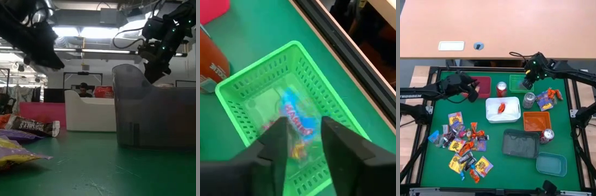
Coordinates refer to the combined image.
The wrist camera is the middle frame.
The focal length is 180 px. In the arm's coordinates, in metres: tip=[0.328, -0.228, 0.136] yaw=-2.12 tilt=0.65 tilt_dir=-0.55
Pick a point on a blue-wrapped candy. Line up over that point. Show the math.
Blue-wrapped candy: pixel (295, 117)
Spot straight below the gripper: (294, 140)
Gap right in the picture: about 0.002 m
Gap up in the picture: about 0.028 m
Picture right, in the arm's axes = (cos(yaw), sin(yaw)) = (cos(-2.12), sin(-2.12)) = (-0.522, -0.853)
Picture up, in the arm's axes = (-sin(yaw), cos(yaw)) = (0.853, -0.522)
Move = gap right * picture right + gap up * picture up = 0.002 * (-0.522, -0.853) + 0.028 * (0.853, -0.522) = (0.023, -0.016) m
Goal = tip + move = (0.328, -0.228) + (0.023, -0.016) = (0.351, -0.244) m
Distance to move = sqrt(0.023^2 + (-0.016)^2) = 0.028 m
Lined up before moving (within 0.02 m)? 0.028 >= 0.02, so no
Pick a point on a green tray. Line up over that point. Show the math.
Green tray: pixel (237, 86)
Spot straight below the gripper: (294, 140)
Gap right in the picture: about -0.068 m
Gap up in the picture: about 0.060 m
Picture right, in the arm's axes = (cos(yaw), sin(yaw)) = (cos(-2.12), sin(-2.12)) = (-0.522, -0.853)
Picture up, in the arm's axes = (-sin(yaw), cos(yaw)) = (0.853, -0.522)
Move = gap right * picture right + gap up * picture up = -0.068 * (-0.522, -0.853) + 0.060 * (0.853, -0.522) = (0.087, 0.027) m
Goal = tip + move = (0.328, -0.228) + (0.087, 0.027) = (0.415, -0.201) m
Distance to move = sqrt(0.087^2 + 0.027^2) = 0.091 m
Lined up before moving (within 0.02 m)? 0.091 >= 0.02, so no
